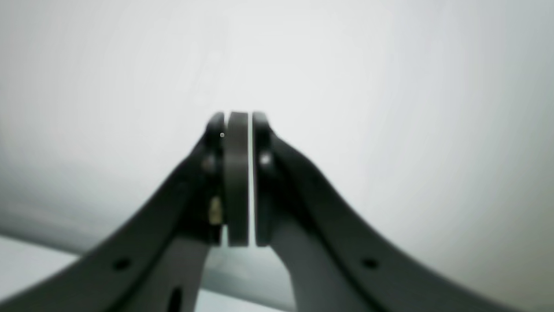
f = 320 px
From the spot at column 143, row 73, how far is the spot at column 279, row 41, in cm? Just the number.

25.9

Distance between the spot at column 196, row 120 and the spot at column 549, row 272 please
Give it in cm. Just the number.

93.1

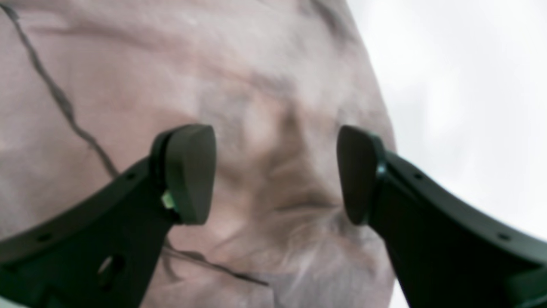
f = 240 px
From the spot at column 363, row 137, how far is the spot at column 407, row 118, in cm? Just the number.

9.7

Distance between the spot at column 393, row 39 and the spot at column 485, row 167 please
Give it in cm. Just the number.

10.9

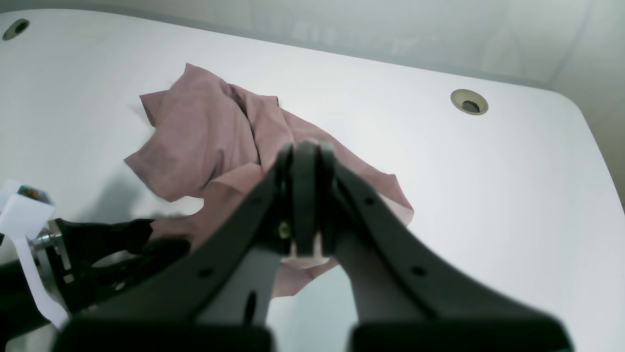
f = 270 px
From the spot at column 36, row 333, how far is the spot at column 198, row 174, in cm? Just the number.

21.4

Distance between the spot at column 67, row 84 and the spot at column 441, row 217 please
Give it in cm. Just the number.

60.5

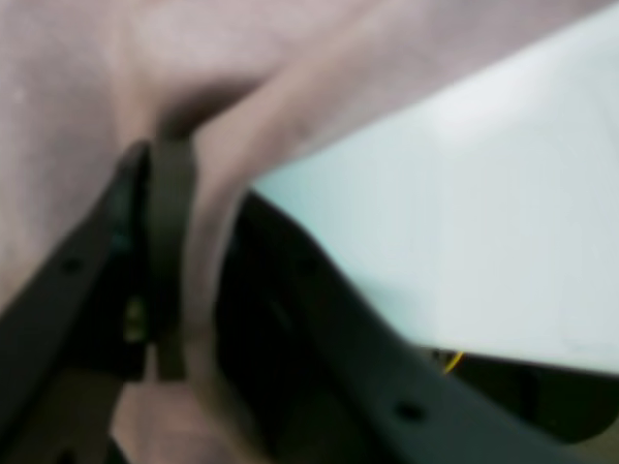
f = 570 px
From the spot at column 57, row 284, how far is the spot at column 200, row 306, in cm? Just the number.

2.7

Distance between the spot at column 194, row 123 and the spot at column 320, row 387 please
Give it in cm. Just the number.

6.2

